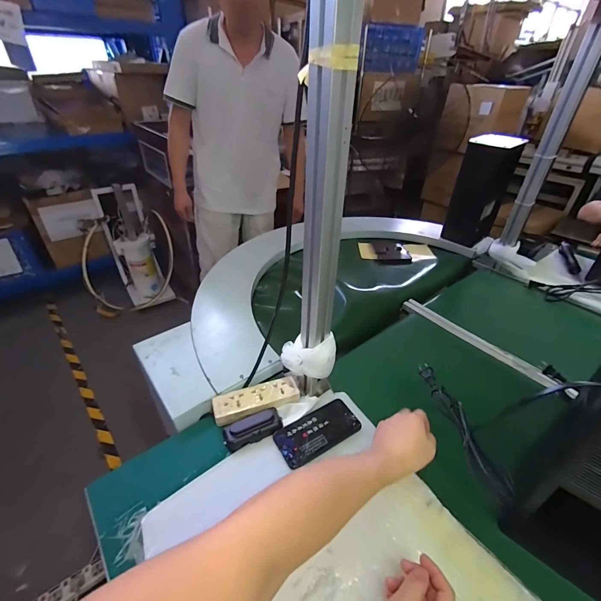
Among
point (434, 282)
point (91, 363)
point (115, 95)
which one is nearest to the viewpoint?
point (434, 282)

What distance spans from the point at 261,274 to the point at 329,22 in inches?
30.77

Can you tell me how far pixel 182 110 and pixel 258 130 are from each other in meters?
0.305

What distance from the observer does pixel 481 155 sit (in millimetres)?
1119

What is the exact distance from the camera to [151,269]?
2059 millimetres

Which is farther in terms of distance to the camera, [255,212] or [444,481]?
[255,212]

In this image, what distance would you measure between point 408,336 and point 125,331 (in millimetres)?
1766

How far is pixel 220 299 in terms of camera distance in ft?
2.968

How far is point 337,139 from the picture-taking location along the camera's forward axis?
15.54 inches

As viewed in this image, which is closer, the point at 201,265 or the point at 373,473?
the point at 373,473

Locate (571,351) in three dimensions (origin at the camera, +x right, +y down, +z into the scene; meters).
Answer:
(0.767, 0.145, 0.915)

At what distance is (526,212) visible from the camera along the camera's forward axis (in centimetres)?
106.0

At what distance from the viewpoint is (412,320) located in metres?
0.817

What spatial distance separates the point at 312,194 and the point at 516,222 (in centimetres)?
96.1

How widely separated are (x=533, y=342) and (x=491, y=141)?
683 mm

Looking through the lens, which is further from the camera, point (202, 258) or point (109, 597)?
point (202, 258)

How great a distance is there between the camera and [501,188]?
1.219 m

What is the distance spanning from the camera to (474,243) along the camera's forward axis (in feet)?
4.079

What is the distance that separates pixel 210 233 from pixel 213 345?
0.917 metres

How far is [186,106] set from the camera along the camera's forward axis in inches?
50.16

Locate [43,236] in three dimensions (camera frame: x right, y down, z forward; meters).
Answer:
(-1.549, -0.385, 1.946)

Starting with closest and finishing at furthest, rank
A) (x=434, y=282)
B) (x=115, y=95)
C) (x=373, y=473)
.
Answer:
(x=373, y=473), (x=434, y=282), (x=115, y=95)

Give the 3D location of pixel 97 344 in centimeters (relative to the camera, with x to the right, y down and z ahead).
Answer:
(-120.7, 26.3, 191.8)
